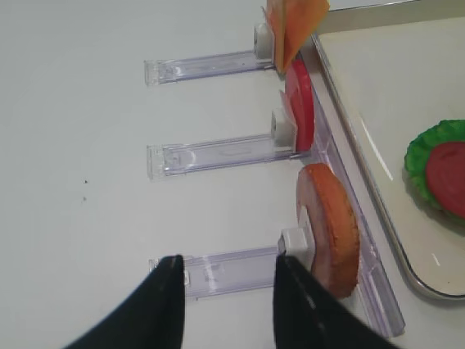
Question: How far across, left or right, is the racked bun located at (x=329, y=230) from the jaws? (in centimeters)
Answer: 6.3cm right

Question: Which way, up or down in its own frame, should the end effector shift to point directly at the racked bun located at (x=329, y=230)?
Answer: Down

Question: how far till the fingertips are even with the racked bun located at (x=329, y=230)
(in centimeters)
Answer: Roughly 11.4cm

